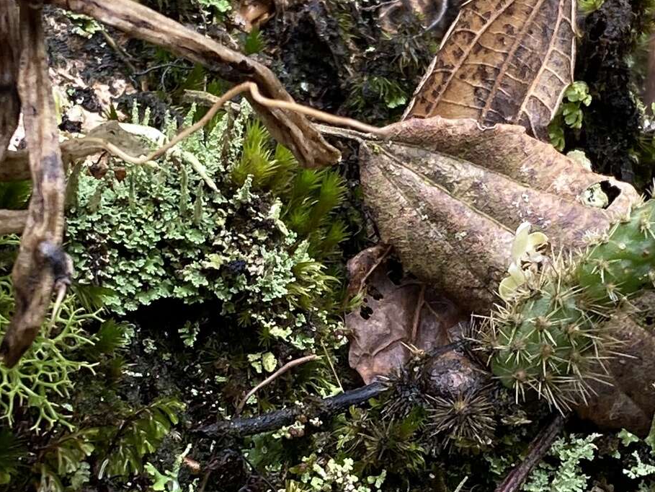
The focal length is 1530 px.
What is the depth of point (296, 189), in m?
0.232
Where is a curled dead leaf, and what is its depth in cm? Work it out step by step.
Location: (479, 200)
Opposite edges: (367, 197), (630, 206)
Apparent size = sqrt((630 - 367)**2 + (206 - 197)**2) = 263 px
True size ~ 4.0 cm
Distance from the camera = focal length * true size / apparent size = 1530 * 4.0 / 263 = 23.3 cm
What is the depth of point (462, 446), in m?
0.225
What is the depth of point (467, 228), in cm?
23.2
